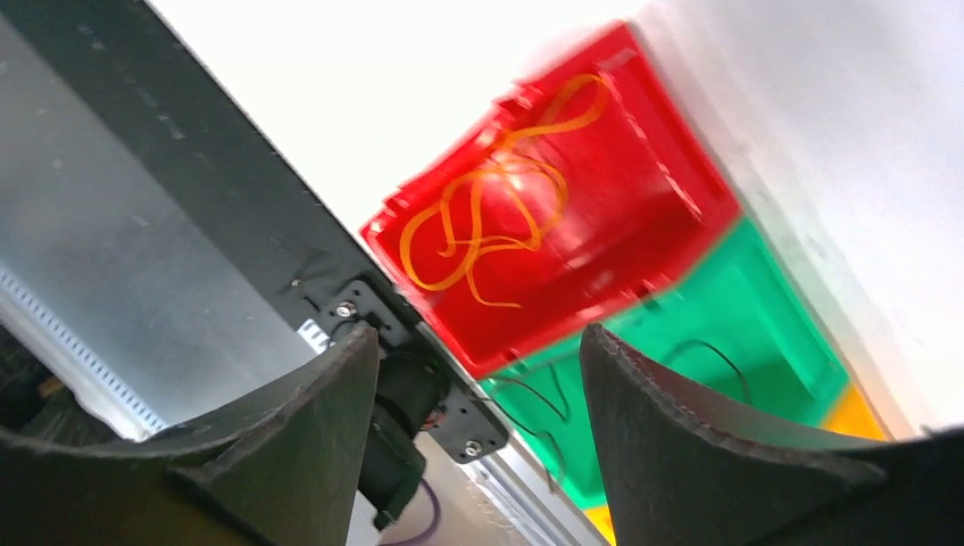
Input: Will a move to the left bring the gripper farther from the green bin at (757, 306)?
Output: Yep
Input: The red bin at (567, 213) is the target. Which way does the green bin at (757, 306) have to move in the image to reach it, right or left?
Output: left
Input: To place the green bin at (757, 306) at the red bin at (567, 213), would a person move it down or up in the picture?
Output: up
